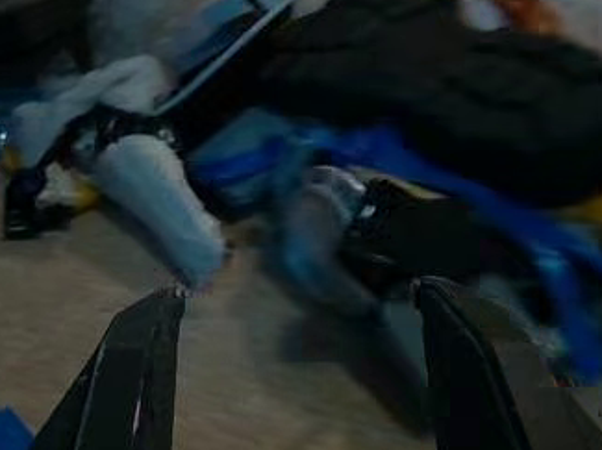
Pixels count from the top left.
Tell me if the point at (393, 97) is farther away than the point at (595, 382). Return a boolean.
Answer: True
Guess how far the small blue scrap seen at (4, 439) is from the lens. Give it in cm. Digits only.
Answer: 24.0
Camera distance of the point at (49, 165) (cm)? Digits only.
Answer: 35.4
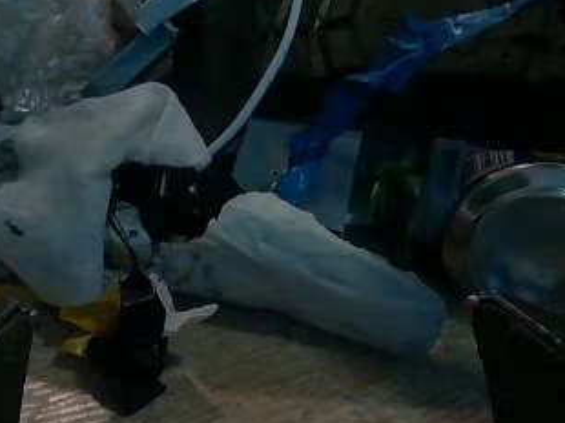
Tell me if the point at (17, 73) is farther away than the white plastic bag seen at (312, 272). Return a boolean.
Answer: True
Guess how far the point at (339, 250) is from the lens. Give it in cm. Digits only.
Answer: 23.2
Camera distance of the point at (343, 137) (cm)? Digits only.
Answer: 30.8
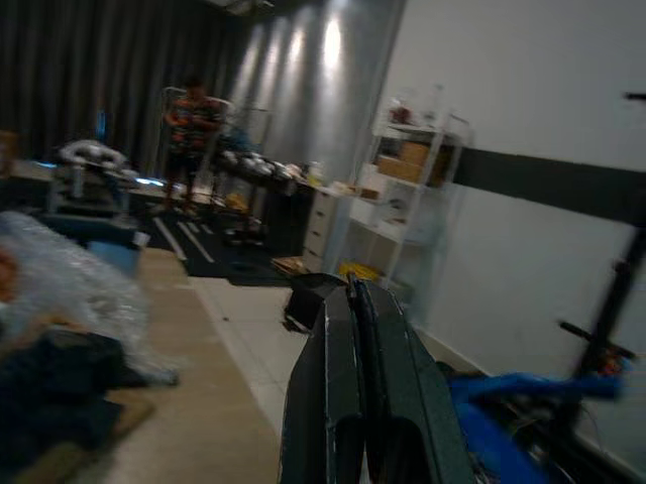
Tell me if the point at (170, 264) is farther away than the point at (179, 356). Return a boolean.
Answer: True
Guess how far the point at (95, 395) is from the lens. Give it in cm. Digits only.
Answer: 33.6
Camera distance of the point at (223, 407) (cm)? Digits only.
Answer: 40.3
